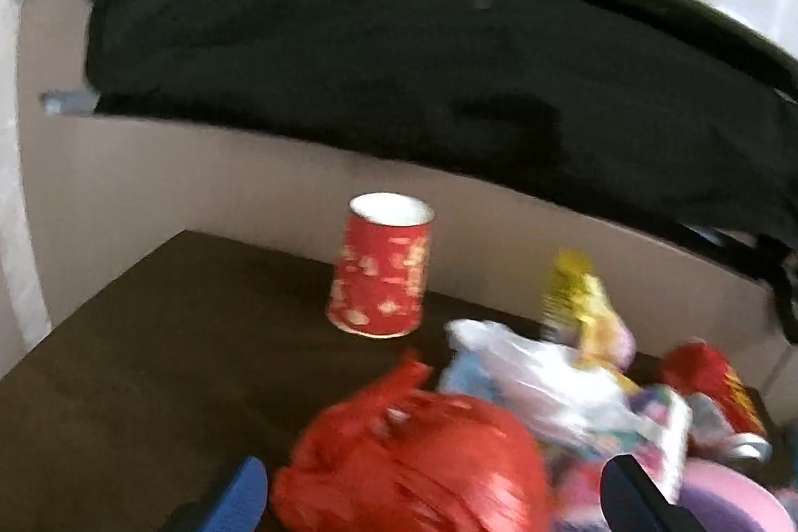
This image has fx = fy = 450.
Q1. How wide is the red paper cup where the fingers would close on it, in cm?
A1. 5.9 cm

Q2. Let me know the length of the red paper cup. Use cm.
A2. 9.9 cm

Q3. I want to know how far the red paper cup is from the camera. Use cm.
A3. 28.2 cm

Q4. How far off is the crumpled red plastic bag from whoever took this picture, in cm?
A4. 14.0 cm

